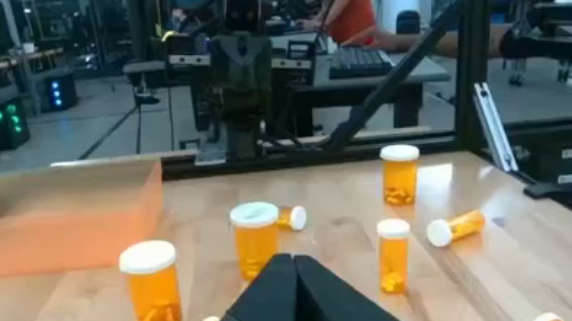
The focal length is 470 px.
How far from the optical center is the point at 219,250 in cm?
50.3

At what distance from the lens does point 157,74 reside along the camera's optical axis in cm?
117.8

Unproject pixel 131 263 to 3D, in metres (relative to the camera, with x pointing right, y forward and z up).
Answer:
(-0.121, 0.355, -0.081)

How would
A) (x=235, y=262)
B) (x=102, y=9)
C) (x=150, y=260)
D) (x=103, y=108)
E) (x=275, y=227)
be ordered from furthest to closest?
(x=103, y=108)
(x=102, y=9)
(x=235, y=262)
(x=275, y=227)
(x=150, y=260)

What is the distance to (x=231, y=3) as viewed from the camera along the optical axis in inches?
22.67

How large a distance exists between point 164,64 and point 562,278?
46.6cm

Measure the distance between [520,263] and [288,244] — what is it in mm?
224

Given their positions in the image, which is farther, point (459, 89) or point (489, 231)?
point (459, 89)

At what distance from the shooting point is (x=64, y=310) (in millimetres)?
410

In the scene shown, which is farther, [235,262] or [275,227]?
[235,262]

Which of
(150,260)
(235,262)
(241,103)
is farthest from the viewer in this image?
(241,103)

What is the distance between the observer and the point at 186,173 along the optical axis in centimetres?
74.4

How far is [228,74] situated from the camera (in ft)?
1.790

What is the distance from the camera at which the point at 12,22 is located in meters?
4.828

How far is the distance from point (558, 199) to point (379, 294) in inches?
11.72

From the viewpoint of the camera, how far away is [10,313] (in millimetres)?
409

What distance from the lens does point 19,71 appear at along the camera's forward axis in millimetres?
5003

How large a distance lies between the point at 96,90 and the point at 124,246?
18.051ft

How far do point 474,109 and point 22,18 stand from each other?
5331 mm

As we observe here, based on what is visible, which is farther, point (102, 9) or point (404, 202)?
point (102, 9)

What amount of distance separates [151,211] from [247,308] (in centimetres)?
50.1

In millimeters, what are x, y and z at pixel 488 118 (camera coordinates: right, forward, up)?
(300, 727, 61)

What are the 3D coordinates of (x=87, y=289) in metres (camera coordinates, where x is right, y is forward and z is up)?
(-0.195, 0.441, -0.127)
